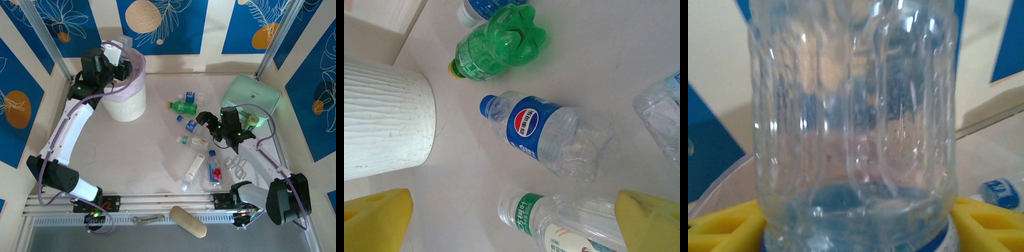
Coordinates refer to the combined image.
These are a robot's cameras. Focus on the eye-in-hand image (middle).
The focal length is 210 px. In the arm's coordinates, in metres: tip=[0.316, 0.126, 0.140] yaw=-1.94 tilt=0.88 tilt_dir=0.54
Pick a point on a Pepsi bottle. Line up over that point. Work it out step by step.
Pepsi bottle: at (546, 134)
Going straight down, the gripper lands at: (590, 172)
Error right in the image ≈ -0.030 m
Error up in the image ≈ 0.029 m
Image right, in the arm's axes = (cos(yaw), sin(yaw)) = (cos(-1.94), sin(-1.94)) = (-0.361, -0.933)
Image up, in the arm's axes = (-sin(yaw), cos(yaw)) = (0.933, -0.361)
Move = error right × image right + error up × image up = -0.030 × (-0.361, -0.933) + 0.029 × (0.933, -0.361) = (0.038, 0.018) m
Target = tip + move = (0.316, 0.126) + (0.038, 0.018) = (0.354, 0.144) m
Distance to move = √(0.038² + 0.018²) = 0.042 m
Lined up before moving (within 0.02 m)? 0.042 ≥ 0.02, so no
